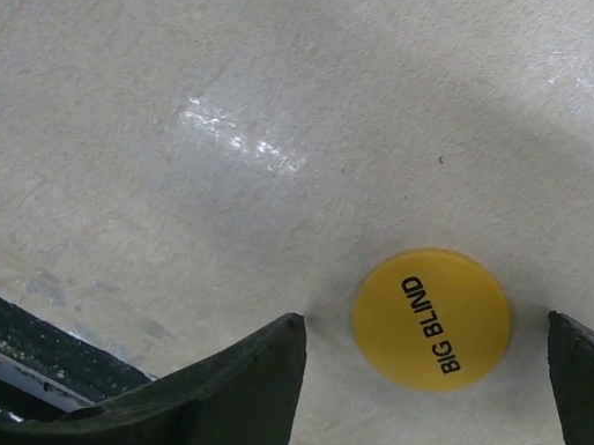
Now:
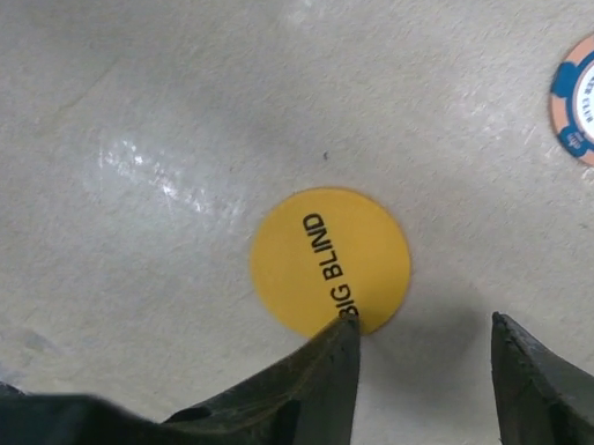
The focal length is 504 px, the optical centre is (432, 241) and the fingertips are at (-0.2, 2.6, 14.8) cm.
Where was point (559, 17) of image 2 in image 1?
out of view
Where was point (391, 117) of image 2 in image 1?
[512, 120]
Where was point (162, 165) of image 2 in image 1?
[274, 167]
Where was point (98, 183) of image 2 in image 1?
[212, 181]
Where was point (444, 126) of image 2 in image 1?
[570, 130]
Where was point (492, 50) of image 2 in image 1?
out of view
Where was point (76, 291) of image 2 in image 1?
[192, 285]
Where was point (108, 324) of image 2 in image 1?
[220, 316]
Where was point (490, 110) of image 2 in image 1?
out of view
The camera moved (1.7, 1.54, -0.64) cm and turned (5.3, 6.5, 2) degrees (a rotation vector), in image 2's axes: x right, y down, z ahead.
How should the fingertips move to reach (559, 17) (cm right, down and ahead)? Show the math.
Match in image 1: out of view, so can't triangulate
Depth ≈ 13.9 cm
Right of the camera = (x − centre x) × depth ÷ focal length = (559 − 432) × 13.9 ÷ 504 = 3.5 cm
Down from the camera = (y − centre y) × depth ÷ focal length = (17 − 241) × 13.9 ÷ 504 = -6.2 cm
From the fingertips = (right, down, depth) − fingertips = (3.5, -6.2, 13.9) − (-0.2, 2.6, 14.8) = (3.7, -8.8, -0.9) cm
Would the fingertips close on that exact spot? no
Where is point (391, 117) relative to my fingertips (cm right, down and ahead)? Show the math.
Match in image 1: (512, 120)
Lens distortion: small
With the camera's turn undone = (512, 120) rotated by (-5.3, -6.5, -2) degrees = (450, 168)
Shift in x = 450 − 391 = 59 px
Pixels from centre = 450 − 432 = 18 px
Depth = (focal length × move right − pixels from centre × move ahead) ÷ shift = (504 × 1.7 − 18 × (-0.64)) ÷ 59 = (856.8 − (-11.52)) ÷ 59 = 868.32 ÷ 59 = 14.7 cm
Right of the camera = (x − centre x) × depth ÷ focal length = (391 − 432) × 14.7 ÷ 504 = -1.2 cm
Down from the camera = (y − centre y) × depth ÷ focal length = (117 − 241) × 14.7 ÷ 504 = -3.6 cm
From the fingertips = (right, down, depth) − fingertips = (-1.2, -3.6, 14.7) − (-0.2, 2.6, 14.8) = (-1.0, -6.2, -0.1) cm
Would the fingertips close on that exact spot? no
